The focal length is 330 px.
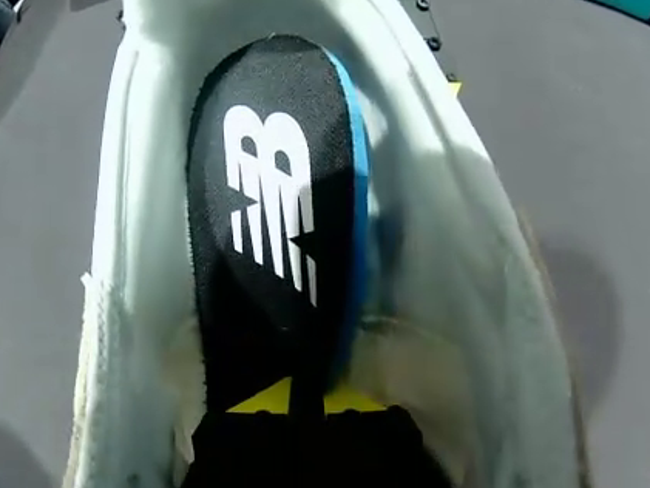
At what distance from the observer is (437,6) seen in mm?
153

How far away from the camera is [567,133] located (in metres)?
0.136

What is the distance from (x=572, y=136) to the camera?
136mm

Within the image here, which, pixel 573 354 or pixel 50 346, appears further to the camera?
pixel 50 346

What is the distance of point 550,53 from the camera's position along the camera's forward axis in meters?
0.143

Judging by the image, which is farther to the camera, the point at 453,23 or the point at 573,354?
the point at 453,23

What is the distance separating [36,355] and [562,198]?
1.061ft

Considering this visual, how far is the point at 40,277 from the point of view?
0.150m

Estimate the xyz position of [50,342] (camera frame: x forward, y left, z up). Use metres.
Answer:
(0.143, 0.170, -0.059)

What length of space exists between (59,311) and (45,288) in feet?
0.069

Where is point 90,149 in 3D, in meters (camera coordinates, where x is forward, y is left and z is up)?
(0.158, 0.143, 0.061)

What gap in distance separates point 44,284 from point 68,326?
3.6cm

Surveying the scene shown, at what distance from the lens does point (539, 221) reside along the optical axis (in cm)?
13.2

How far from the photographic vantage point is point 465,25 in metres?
0.149

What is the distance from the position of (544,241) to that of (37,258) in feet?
0.952

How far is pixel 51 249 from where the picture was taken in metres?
0.151

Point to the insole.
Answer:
(269,196)
